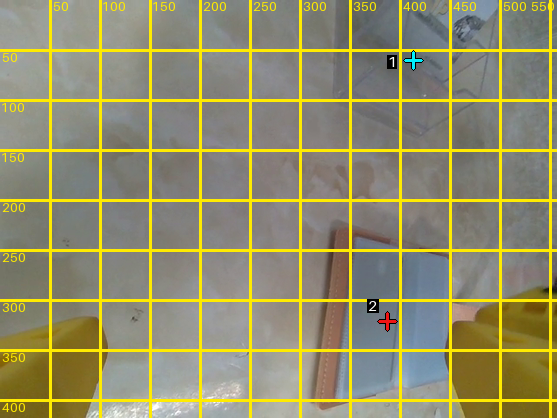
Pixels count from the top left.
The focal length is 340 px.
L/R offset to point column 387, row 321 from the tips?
2.9 inches right
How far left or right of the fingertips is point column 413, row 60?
3.7 inches right
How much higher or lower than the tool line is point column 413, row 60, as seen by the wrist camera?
2.5 inches up
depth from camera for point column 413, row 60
approximately 9.2 inches
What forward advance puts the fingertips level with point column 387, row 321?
approximately 4.0 inches
